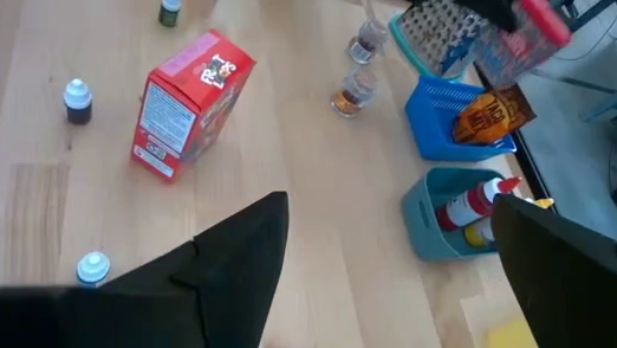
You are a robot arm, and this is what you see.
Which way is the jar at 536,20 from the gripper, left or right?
Right.
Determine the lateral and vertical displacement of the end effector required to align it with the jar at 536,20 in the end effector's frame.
16.5 centimeters to the right, then 3.7 centimeters up.
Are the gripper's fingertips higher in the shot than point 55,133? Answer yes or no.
No.
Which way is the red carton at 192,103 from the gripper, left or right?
Left.
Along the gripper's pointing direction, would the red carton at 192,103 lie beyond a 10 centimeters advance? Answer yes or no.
Yes.
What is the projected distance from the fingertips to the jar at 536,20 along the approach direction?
30.6 centimeters.
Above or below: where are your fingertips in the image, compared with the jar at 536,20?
Below.
